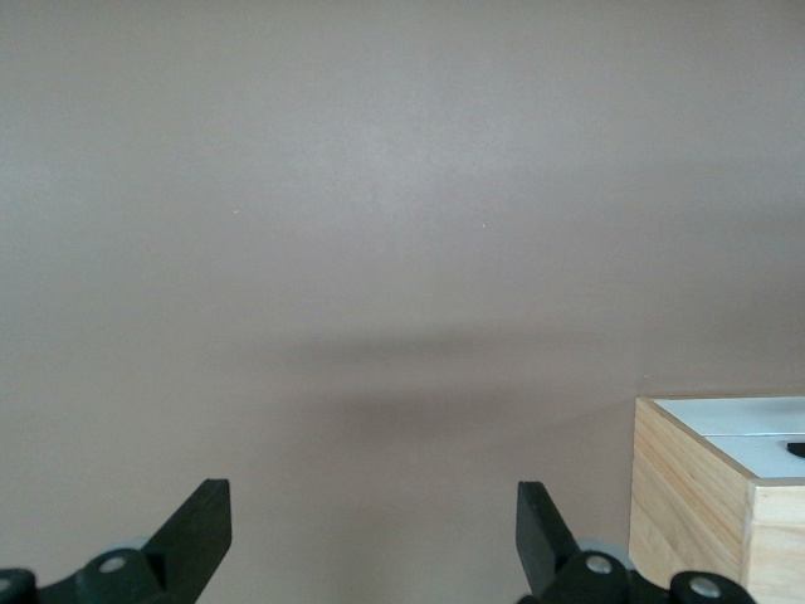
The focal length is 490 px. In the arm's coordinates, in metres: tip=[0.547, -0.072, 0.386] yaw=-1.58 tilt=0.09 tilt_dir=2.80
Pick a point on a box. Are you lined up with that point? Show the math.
Box: at (699, 491)
Spot straight below the gripper: (407, 303)
Offset right in the picture ≈ 0.261 m
Offset up in the picture ≈ -0.154 m
Picture right, in the arm's axes = (cos(yaw), sin(yaw)) = (cos(-1.58), sin(-1.58)) = (-0.009, -1.000)
Picture up, in the arm's axes = (-sin(yaw), cos(yaw)) = (1.000, -0.009)
Move = offset right · picture right + offset up · picture up = 0.261 · (-0.009, -1.000) + (-0.154) · (1.000, -0.009) = (-0.156, -0.260) m
Goal = tip + move = (0.547, -0.072) + (-0.156, -0.260) = (0.391, -0.332) m
Distance to move = √((-0.156)² + (-0.260)²) = 0.303 m
Lined up (within 0.02 m)? 0.303 ≥ 0.02, so no
